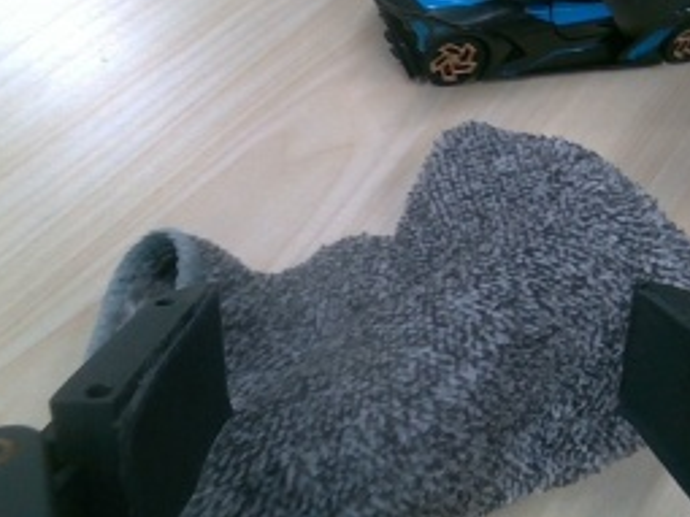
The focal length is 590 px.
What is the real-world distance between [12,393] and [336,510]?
0.106 meters

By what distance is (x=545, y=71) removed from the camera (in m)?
0.218

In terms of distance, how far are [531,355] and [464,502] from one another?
0.035 meters

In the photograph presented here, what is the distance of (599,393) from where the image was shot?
0.386 ft

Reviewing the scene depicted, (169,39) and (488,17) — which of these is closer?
(488,17)

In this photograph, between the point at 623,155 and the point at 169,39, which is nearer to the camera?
the point at 623,155

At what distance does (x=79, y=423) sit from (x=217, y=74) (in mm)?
181

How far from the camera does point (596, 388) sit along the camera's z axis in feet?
0.385

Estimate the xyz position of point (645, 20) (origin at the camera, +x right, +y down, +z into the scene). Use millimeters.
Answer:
(79, -63, 153)

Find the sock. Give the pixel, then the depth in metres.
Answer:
(442,404), 0.121 metres

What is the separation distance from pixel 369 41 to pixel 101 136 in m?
0.105

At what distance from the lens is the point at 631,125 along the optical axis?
8.17 inches

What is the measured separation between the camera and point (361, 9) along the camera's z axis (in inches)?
9.47

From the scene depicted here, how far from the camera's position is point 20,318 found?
17.6 centimetres

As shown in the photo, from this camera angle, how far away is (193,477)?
0.281 feet

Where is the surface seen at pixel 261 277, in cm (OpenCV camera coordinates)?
(-2.3, 0.5, 16.4)

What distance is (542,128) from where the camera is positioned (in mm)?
207

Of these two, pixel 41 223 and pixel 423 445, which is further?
pixel 41 223
